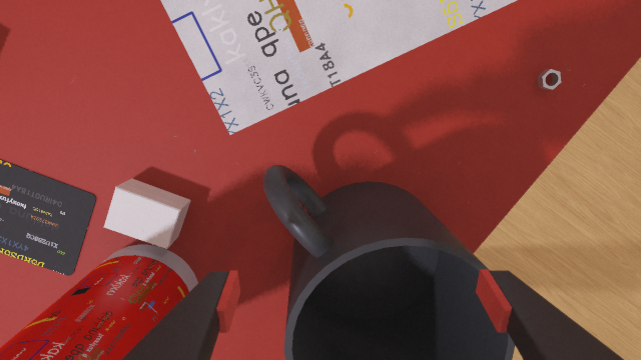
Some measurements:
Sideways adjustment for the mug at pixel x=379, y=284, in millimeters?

Right 23 mm

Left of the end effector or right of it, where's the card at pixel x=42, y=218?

Left

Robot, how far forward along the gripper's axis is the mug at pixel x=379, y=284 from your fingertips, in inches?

Approx. 4 in

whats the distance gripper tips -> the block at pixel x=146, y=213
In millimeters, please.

Approx. 132 mm

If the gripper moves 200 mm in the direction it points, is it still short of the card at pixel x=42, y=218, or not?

No

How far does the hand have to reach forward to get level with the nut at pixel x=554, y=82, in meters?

Approx. 0.12 m

